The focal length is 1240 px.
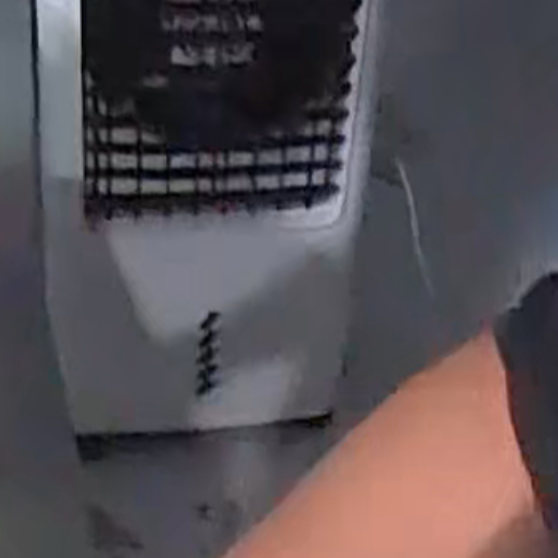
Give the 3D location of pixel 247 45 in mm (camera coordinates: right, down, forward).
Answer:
(-40, -294, 1558)

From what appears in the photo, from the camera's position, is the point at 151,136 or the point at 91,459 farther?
the point at 91,459

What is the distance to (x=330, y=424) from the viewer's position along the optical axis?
1969mm

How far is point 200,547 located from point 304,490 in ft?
5.345

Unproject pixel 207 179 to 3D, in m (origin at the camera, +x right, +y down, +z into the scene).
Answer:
(-0.095, -0.131, 1.637)

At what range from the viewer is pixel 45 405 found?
1818 millimetres

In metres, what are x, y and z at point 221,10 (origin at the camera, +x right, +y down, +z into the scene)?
(-0.071, -0.332, 1.526)

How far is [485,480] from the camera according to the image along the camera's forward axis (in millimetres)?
348

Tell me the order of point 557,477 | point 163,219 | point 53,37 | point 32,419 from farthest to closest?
point 32,419
point 163,219
point 53,37
point 557,477

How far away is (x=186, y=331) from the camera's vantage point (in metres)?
1.792

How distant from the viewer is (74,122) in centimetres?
151.8

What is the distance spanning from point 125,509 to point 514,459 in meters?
1.636

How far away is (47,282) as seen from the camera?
1.694 meters

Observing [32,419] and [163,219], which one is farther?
[32,419]

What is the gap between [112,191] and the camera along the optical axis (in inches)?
63.87

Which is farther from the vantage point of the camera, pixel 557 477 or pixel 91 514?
pixel 91 514

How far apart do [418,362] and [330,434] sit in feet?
0.604

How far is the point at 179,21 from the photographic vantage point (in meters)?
1.532

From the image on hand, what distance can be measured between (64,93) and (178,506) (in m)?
0.740

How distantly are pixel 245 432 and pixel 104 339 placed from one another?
0.958ft

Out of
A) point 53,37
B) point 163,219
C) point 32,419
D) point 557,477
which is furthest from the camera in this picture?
point 32,419

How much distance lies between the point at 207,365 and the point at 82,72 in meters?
0.539

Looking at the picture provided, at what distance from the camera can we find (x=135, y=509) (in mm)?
1924
